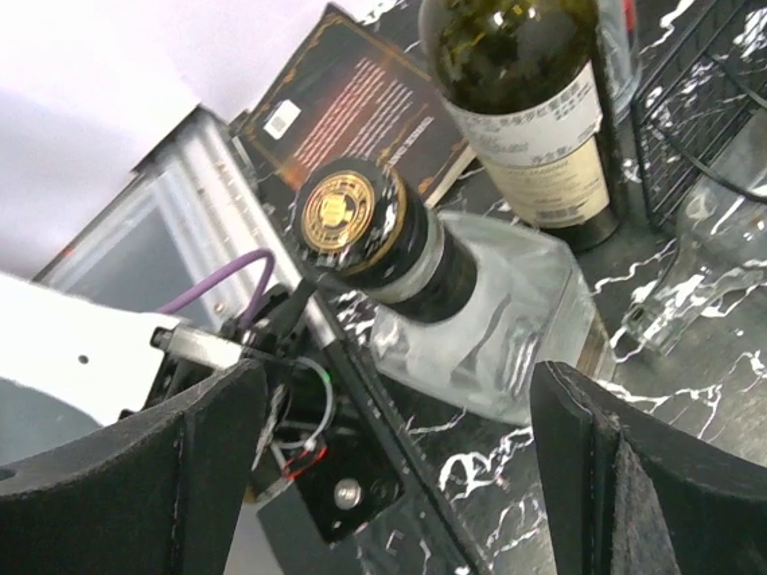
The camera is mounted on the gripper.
[request] Mirror the photo across its vertical centre line. From the gold emblem at pixel (342, 201), which way is the green wine bottle at pixel (509, 26) now, left or right?
[reply] left
[request] A box must be placed so both the gold emblem at pixel (342, 201) and the green wine bottle at pixel (509, 26) are to its right in the image. Which one should it sit just beside, the gold emblem at pixel (342, 201) or the green wine bottle at pixel (509, 26)?
[reply] the gold emblem
